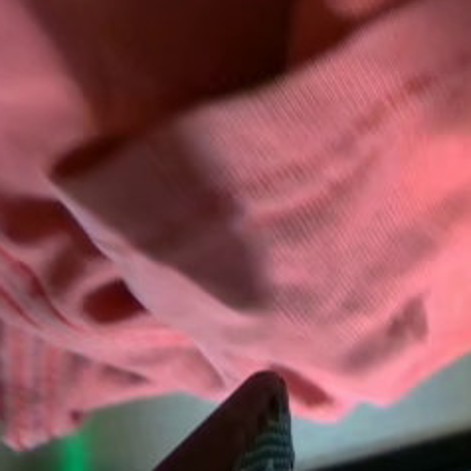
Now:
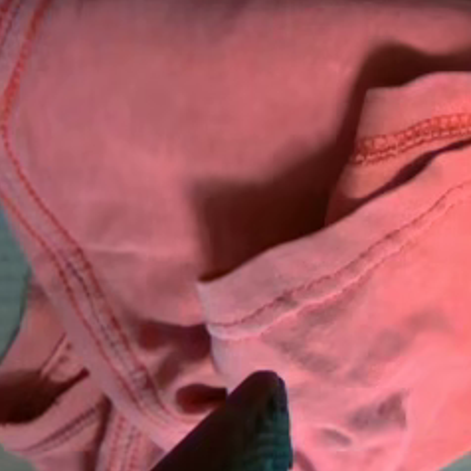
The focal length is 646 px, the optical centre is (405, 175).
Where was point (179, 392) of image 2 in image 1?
[85, 298]
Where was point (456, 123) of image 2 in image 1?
out of view
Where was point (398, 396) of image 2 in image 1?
[416, 300]
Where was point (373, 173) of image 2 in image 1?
out of view
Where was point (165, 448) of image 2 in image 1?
[86, 357]
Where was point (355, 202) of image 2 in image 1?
[348, 22]
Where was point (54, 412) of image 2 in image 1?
out of view
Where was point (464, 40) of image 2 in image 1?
out of view
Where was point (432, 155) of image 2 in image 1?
out of view
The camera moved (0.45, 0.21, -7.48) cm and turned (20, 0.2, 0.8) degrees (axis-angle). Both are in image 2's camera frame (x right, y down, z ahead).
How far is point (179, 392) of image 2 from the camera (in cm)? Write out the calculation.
Same point in image 1: (85, 298)
Lens distortion: small
Corrected for the turn = (85, 298) rotated by (-20, -0.2, -0.8) degrees = (39, 566)
Parallax in y = 566 - 392 = 174 px
Pixels from centre = 566 - 175 = 391 px
Depth = (focal length * move down - pixels from centre * move ahead) / parallax = (646 * 0.21 - 391 * (-7.48)) / 174 = (135.66 - (-2924.68)) / 174 = 3060.34 / 174 = 17.6 cm
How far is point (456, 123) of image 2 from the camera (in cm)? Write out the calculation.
Same point in image 1: out of view, so can't triangulate
Estimated depth: about 14.8 cm
